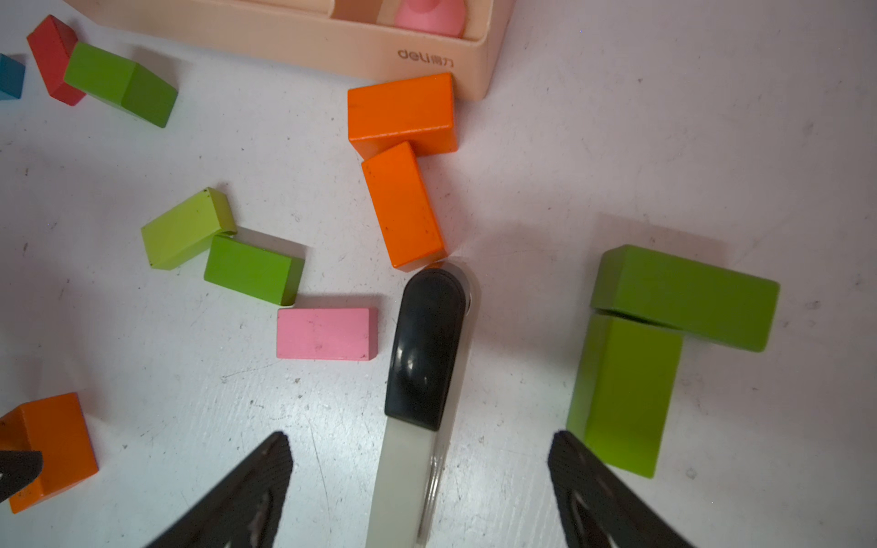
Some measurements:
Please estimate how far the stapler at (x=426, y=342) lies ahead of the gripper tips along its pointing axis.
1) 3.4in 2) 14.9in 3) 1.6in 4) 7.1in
3

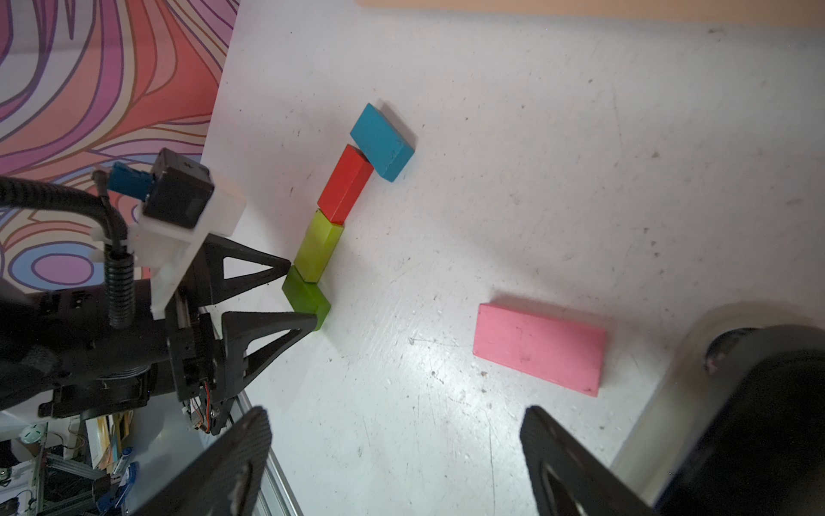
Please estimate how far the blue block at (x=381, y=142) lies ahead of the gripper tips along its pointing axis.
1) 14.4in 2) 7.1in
2

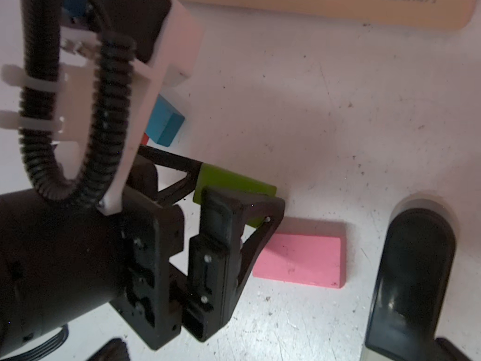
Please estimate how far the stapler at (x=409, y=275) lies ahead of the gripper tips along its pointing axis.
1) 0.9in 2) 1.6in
2

